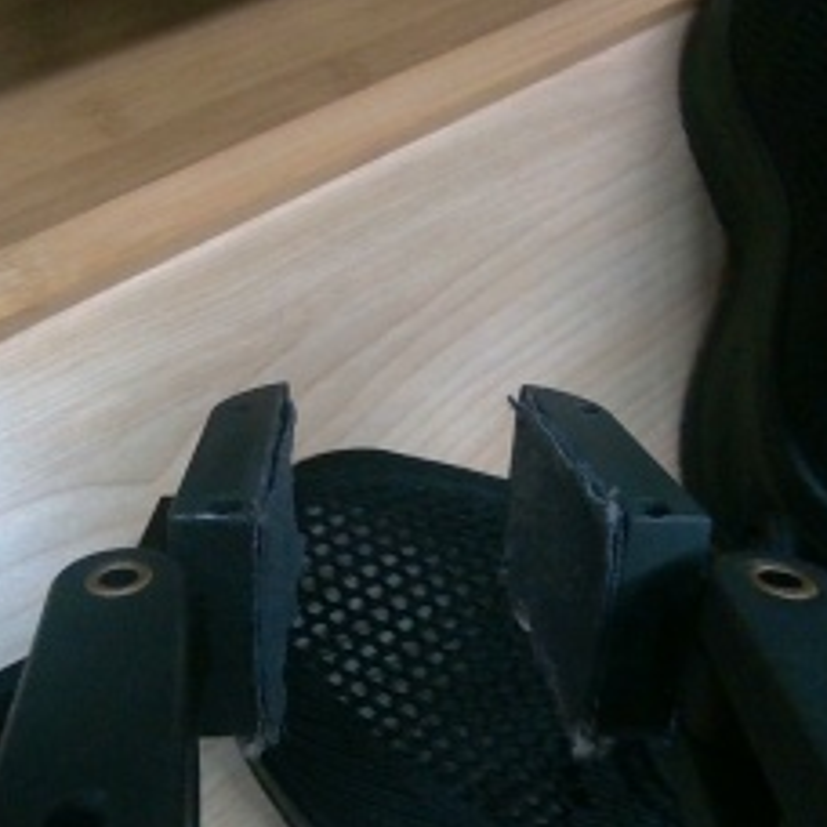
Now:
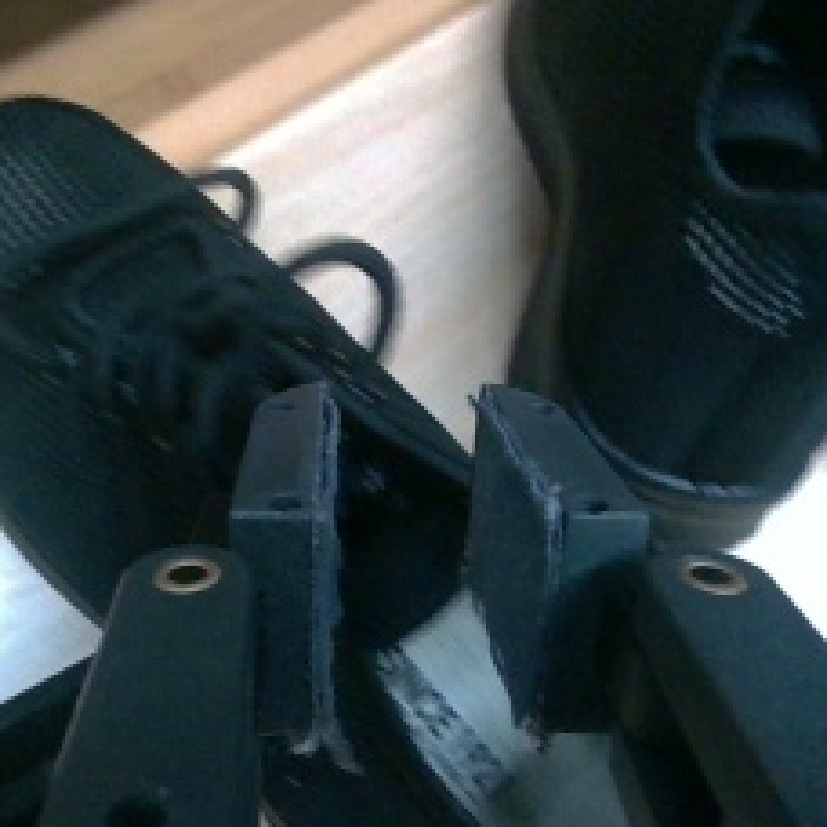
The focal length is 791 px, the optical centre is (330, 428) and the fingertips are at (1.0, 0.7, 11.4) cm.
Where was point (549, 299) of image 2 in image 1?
[751, 334]
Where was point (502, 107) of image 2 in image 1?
[678, 131]
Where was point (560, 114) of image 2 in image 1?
[764, 141]
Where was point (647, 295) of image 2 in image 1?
out of view
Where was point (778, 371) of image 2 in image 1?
out of view
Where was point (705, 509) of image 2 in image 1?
out of view
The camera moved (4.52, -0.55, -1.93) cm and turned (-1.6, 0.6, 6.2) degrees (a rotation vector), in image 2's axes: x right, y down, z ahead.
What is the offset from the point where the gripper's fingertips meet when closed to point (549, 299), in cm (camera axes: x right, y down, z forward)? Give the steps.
In image 1: (751, 334)
Lens distortion: small
Without the rotation = (751, 334) rotated by (1.6, -0.6, -6.2) degrees = (729, 268)
Shift in x = 729 - 549 = 180 px
Pixels from centre = 729 - 330 = 399 px
Depth = (focal length * move right - pixels from centre * move ahead) / shift = (791 * 4.52 - 399 * (-1.93)) / 180 = (3575.32 - (-770.07)) / 180 = 4345.39 / 180 = 24.1 cm
Right of the camera = (x - centre x) * depth / focal length = (549 - 330) * 24.1 / 791 = 6.7 cm
Down from the camera = (y - centre y) * depth / focal length = (299 - 428) * 24.1 / 791 = -3.9 cm
From the fingertips = (right, down, depth) - fingertips = (6.7, -3.9, 24.1) - (1.0, 0.7, 11.4) = (5.7, -4.6, 12.7) cm
Between the fingers? no
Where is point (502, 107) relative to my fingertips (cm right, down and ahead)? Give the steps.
In image 1: (678, 131)
Lens distortion: small
Without the rotation = (678, 131) rotated by (1.6, -0.6, -6.2) degrees = (637, 71)
Shift in x = 637 - 502 = 135 px
Pixels from centre = 637 - 330 = 307 px
Depth = (focal length * move right - pixels from centre * move ahead) / shift = (791 * 4.52 - 307 * (-1.93)) / 135 = (3575.32 - (-592.51)) / 135 = 4167.83 / 135 = 30.9 cm
Right of the camera ~ 6.8 cm
Down from the camera ~ -12.7 cm
From the fingertips = (right, down, depth) - fingertips = (6.8, -12.7, 30.9) - (1.0, 0.7, 11.4) = (5.8, -13.4, 19.5) cm
Between the fingers? no
